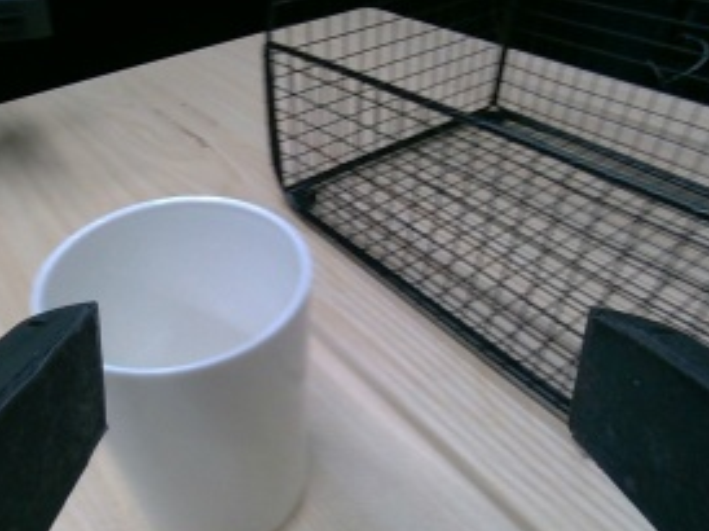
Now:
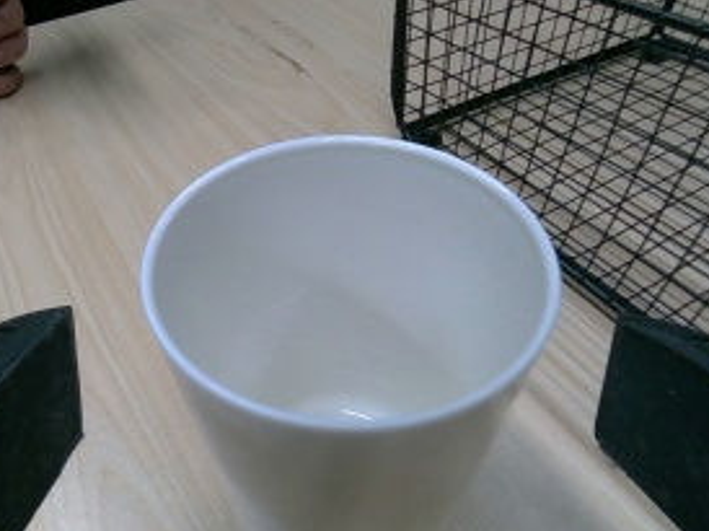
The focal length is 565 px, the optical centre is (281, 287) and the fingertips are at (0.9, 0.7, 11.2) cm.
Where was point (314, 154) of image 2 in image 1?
[179, 209]
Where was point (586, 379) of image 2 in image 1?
[421, 377]
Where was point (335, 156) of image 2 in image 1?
[195, 211]
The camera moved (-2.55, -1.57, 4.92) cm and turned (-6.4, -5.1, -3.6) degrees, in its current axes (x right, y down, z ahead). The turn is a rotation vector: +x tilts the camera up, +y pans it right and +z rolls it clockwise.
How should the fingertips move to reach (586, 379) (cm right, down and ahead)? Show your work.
Same point in image 1: (421, 377)
Lens distortion: small
Corrected for the turn = (421, 377) rotated by (6.4, 5.1, 3.6) degrees = (470, 325)
Parallax in x = 470 − 586 = -116 px
Pixels from centre = 470 − 281 = 189 px
Depth = (focal length × move right − pixels from centre × move ahead) ÷ parallax = (565 × (-2.55) − 189 × 4.92) ÷ (-116) = (-1440.75 − 929.88) ÷ (-116) = -2370.63 ÷ (-116) = 20.4 cm
Right of the camera = (x − centre x) × depth ÷ focal length = (586 − 281) × 20.4 ÷ 565 = 11.0 cm
Down from the camera = (y − centre y) × depth ÷ focal length = (379 − 287) × 20.4 ÷ 565 = 3.3 cm
Offset = (right, down, depth) − fingertips = (11.0, 3.3, 20.4) − (0.9, 0.7, 11.2) = (10.1, 2.6, 9.2) cm
If I closed now, would that point be between the fingertips? no
